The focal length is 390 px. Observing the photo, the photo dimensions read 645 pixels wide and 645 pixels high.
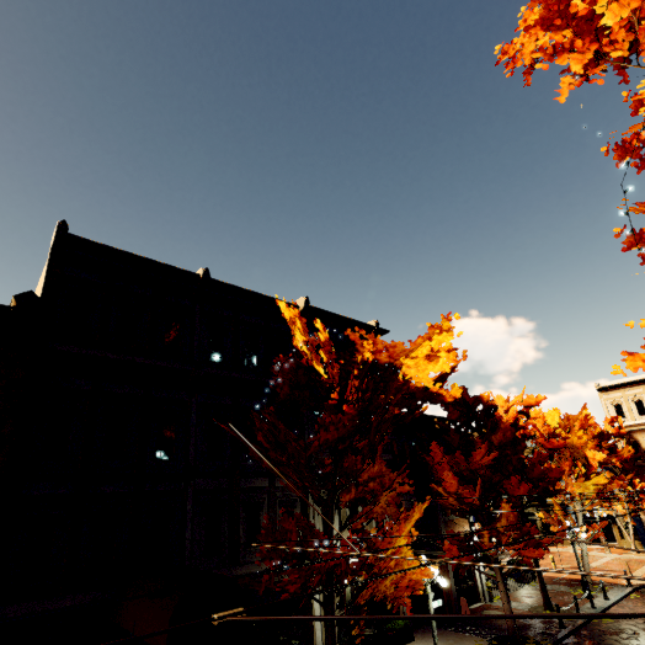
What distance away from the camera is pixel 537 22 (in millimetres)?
5908

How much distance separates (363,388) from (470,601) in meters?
16.9

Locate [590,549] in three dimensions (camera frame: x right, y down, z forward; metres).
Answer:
(23.90, 20.52, 36.36)

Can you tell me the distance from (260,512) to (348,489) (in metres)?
3.90

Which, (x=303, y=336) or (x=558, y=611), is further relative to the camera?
(x=558, y=611)

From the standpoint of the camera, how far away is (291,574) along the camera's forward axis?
357 inches

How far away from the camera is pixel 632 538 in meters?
33.2

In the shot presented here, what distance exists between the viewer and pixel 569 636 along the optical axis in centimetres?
1628

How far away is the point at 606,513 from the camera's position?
34530 mm

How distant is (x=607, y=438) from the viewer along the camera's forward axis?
24.6 metres

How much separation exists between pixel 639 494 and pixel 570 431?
1906cm

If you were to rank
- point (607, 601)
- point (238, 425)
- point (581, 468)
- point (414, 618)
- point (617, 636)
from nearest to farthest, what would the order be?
1. point (414, 618)
2. point (238, 425)
3. point (617, 636)
4. point (607, 601)
5. point (581, 468)

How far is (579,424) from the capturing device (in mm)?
24010

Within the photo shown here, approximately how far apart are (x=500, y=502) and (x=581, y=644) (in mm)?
5534

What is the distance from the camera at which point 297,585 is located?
31.0ft

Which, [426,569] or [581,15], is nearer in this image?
[581,15]

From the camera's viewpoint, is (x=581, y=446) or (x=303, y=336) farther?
(x=581, y=446)

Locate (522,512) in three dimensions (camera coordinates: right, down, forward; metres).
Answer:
(10.41, 10.04, 21.07)

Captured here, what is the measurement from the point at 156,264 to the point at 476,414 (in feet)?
50.9

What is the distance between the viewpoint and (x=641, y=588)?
75.6ft

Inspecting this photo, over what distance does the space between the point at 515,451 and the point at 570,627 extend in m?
7.69

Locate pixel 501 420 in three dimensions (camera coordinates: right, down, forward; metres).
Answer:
(7.47, 4.17, 17.03)

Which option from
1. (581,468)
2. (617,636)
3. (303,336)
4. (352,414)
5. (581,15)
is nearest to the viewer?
(581,15)
